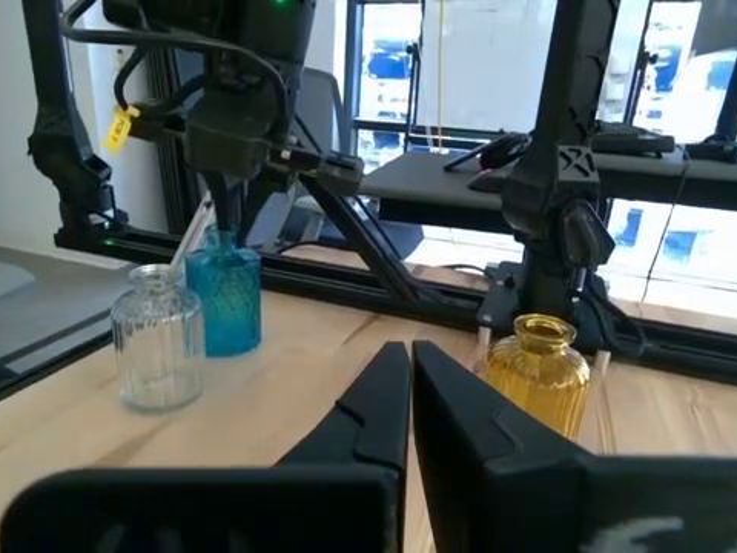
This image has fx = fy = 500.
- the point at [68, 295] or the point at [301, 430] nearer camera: point at [301, 430]
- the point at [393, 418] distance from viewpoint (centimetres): 6.9
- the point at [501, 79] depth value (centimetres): 285.1
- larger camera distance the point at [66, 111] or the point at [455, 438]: point at [66, 111]
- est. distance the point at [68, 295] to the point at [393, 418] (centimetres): 275.8
